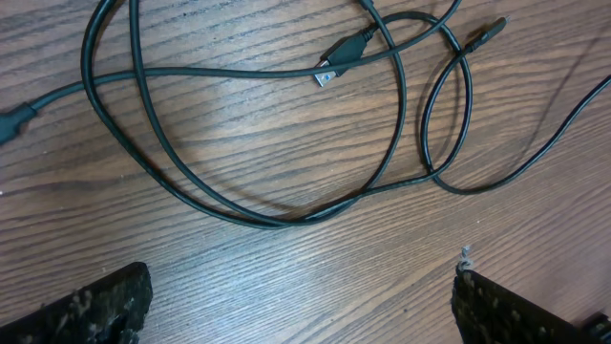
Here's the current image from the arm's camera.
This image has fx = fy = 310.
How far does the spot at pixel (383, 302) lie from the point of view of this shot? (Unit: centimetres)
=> 27.1 cm.
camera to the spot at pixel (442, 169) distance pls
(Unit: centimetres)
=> 25.0 cm.
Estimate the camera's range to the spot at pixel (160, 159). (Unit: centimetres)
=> 18.0 cm.
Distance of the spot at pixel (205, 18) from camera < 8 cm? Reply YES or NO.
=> NO.
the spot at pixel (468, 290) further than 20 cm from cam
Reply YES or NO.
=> NO.
